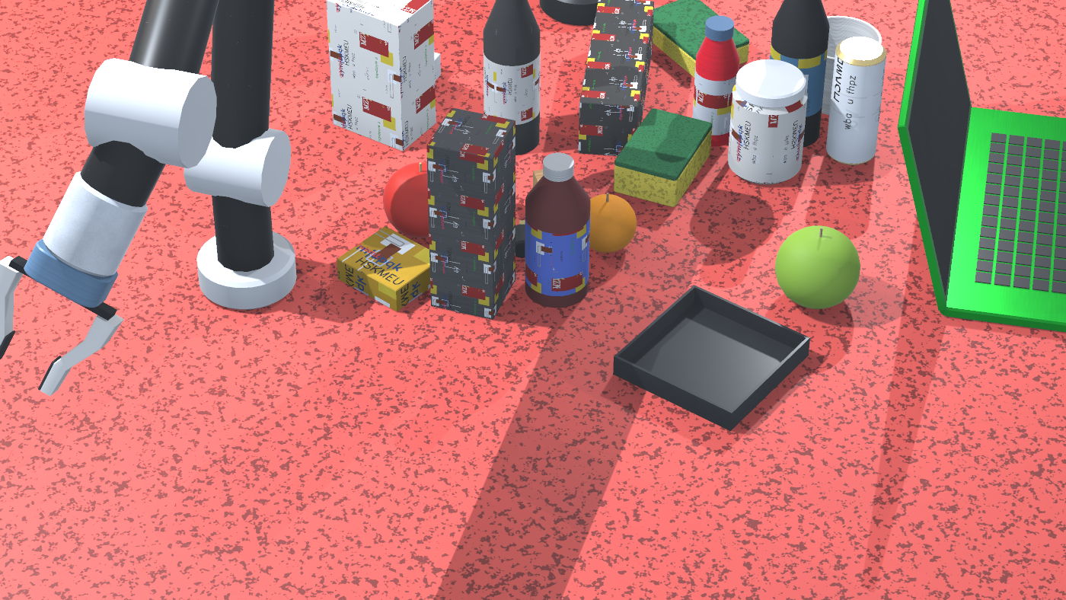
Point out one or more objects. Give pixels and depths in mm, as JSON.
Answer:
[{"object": "can", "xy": [856, 100], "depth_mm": 2612}, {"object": "bottle", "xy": [557, 236], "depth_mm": 2422}]

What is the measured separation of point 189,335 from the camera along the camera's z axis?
244.3 centimetres

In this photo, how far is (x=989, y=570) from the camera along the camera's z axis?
219.8cm

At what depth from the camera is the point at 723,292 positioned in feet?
8.20

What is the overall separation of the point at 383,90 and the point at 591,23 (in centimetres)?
33.4

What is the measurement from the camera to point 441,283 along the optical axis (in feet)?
8.06

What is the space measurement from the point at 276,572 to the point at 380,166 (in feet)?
2.00

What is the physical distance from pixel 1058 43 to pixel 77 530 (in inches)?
50.67

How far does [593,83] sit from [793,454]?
54.5 centimetres

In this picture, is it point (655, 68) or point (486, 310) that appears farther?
point (655, 68)

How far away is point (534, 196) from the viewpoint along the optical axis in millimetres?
2421

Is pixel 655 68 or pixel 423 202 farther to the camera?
pixel 655 68

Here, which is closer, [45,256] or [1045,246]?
[45,256]

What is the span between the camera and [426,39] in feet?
8.67

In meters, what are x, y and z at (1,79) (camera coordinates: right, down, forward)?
(-0.595, -0.246, 2.788)

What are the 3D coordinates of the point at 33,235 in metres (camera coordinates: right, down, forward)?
(-0.514, -0.066, 2.566)

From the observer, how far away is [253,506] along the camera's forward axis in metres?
2.26

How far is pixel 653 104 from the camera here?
275.5 centimetres
